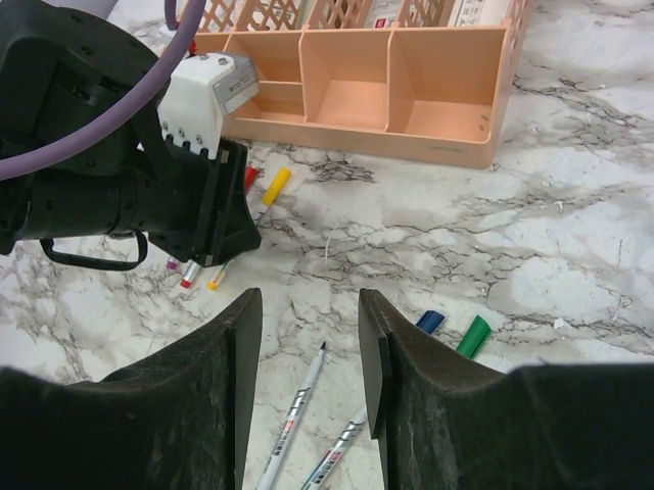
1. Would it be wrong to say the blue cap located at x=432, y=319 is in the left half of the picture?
yes
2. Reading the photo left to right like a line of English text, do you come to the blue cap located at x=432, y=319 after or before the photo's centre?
after
